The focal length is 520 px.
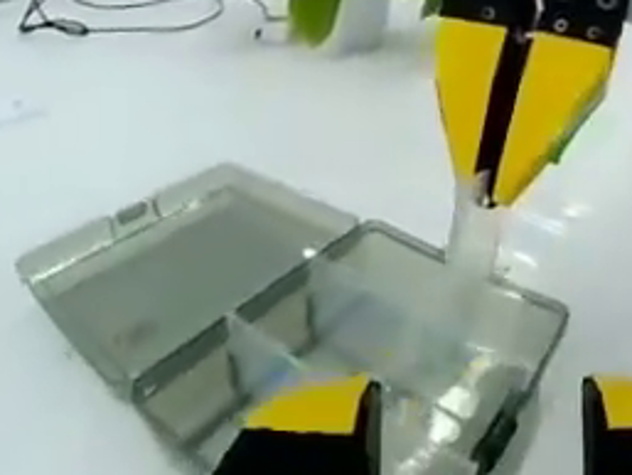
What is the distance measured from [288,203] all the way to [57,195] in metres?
0.182

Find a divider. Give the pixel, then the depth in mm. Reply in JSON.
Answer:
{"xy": [470, 237], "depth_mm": 137}

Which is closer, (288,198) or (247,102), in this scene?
(288,198)

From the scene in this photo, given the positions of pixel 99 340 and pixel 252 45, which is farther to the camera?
pixel 252 45

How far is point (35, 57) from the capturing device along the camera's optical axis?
0.581 meters

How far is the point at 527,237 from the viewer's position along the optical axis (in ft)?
1.136

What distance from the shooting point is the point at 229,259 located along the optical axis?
0.274 m

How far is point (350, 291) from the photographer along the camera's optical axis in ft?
0.902

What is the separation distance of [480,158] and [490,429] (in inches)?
4.11

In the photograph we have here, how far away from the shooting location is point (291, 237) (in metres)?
0.292

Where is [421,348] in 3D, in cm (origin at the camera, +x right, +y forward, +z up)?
(5.2, 26.1, -5.8)

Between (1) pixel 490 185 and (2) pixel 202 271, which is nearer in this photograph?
(1) pixel 490 185

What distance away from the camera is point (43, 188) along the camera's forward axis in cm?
35.6

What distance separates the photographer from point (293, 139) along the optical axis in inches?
17.72

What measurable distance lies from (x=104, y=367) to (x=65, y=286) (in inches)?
2.58

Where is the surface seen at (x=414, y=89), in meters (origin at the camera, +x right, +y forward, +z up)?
(0.113, 0.584, 0.173)

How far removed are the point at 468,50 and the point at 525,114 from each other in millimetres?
23

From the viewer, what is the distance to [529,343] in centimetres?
21.7
